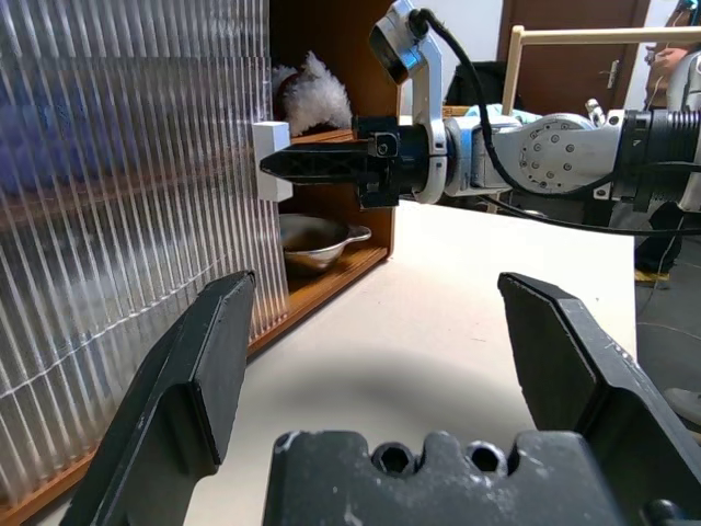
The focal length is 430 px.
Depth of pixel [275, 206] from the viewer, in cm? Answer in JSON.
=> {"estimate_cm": 35.0}
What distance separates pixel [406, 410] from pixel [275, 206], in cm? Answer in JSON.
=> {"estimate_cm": 18.8}
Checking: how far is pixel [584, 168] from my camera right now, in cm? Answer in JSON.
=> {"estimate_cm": 27.8}
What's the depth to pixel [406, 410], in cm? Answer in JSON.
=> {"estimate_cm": 31.8}
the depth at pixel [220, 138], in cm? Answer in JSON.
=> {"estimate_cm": 29.4}
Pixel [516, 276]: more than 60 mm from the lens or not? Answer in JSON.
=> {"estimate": true}
